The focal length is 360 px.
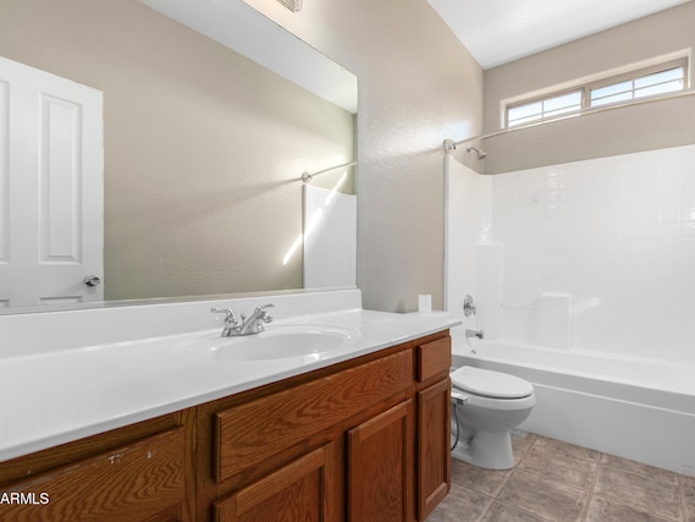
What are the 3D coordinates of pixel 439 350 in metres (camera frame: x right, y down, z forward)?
(0.36, 0.35, 1.44)

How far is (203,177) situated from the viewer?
1245 mm

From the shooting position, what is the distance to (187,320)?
3.86 ft

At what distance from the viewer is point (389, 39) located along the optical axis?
2.03 m

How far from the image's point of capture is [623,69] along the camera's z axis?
104 inches

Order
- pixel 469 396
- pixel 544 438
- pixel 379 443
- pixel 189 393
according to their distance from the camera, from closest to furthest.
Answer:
pixel 189 393, pixel 379 443, pixel 469 396, pixel 544 438

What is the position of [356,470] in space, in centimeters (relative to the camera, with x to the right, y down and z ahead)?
(2, 59, 103)

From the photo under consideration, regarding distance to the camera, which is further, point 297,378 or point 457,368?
point 457,368

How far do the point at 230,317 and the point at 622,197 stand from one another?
287 centimetres

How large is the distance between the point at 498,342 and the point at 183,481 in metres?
2.80

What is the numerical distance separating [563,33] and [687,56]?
81 cm

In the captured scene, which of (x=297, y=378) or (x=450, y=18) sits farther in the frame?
(x=450, y=18)

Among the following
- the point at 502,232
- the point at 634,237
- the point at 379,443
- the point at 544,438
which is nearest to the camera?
the point at 379,443

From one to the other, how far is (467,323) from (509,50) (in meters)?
2.20

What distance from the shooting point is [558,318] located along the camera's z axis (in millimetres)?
2793

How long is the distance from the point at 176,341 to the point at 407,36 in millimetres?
2107

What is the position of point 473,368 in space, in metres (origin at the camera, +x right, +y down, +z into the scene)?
(0.75, 0.64, 2.14)

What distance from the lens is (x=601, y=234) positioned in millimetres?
2689

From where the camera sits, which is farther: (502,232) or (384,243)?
(502,232)

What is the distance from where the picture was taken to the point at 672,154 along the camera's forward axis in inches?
96.5

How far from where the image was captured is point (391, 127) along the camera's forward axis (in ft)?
6.69

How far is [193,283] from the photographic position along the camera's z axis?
123 centimetres

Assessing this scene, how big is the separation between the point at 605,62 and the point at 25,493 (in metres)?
3.68
